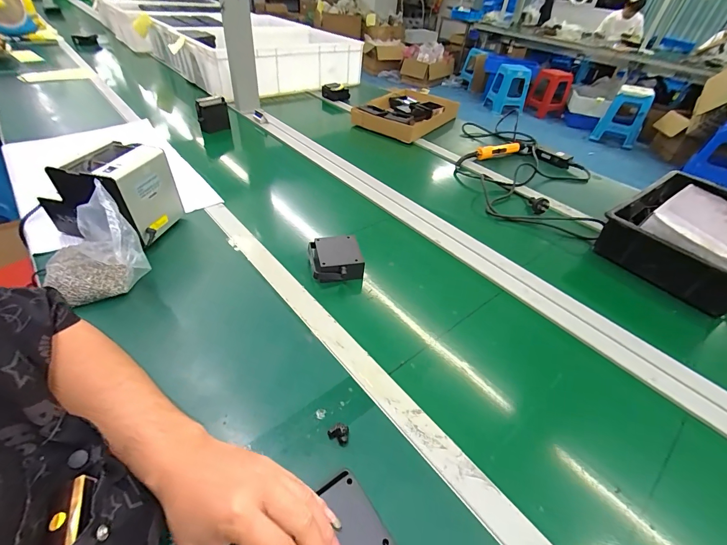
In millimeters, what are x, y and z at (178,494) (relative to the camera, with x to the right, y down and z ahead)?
(-154, 185, 277)

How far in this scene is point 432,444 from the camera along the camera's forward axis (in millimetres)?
404

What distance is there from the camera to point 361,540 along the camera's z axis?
0.992 feet

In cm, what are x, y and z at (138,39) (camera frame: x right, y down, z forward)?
(-117.1, -121.0, 172.5)

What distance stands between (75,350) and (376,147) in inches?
42.77

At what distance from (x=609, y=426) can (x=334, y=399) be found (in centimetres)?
37.2

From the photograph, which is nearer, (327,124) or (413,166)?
(413,166)

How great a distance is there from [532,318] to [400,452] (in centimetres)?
32.3

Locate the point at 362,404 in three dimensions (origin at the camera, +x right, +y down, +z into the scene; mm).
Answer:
(-1, 172, 431)

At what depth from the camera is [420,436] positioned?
0.410 metres

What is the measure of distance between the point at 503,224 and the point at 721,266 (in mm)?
388

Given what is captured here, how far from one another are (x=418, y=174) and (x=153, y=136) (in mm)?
876

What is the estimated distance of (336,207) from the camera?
921 millimetres

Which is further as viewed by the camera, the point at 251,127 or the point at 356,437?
the point at 251,127

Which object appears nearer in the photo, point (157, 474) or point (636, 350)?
point (157, 474)

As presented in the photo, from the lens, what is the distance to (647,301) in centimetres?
65.7

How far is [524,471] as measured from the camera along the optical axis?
488 mm

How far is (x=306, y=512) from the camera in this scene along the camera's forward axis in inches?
10.98

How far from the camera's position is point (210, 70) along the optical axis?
1235mm

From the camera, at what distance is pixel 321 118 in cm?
144.8

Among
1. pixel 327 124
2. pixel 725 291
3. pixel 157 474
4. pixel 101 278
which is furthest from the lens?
pixel 327 124

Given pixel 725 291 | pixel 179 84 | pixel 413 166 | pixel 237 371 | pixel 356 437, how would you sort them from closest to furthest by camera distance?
pixel 356 437, pixel 237 371, pixel 725 291, pixel 413 166, pixel 179 84

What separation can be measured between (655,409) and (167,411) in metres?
0.600
